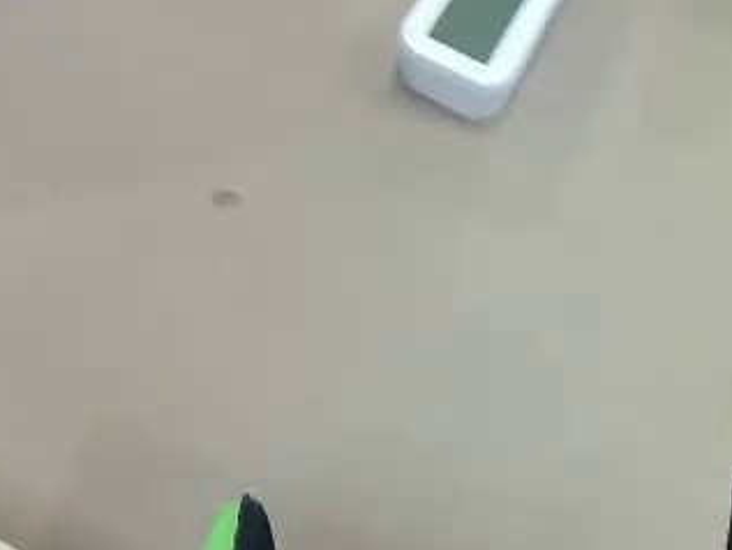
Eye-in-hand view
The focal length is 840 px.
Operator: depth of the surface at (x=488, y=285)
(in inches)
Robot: 18.6 inches.
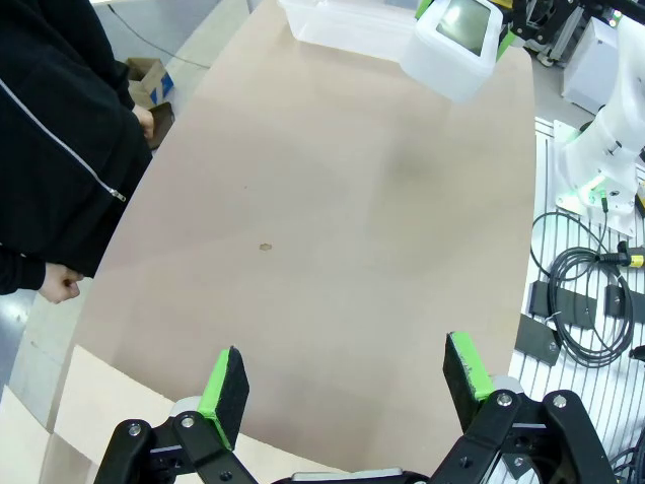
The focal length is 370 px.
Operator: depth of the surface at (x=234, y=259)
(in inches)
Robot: 19.1 inches.
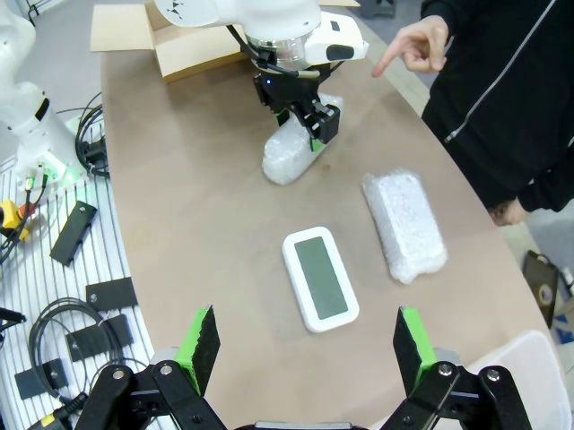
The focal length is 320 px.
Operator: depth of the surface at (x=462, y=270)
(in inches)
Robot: 18.7 inches.
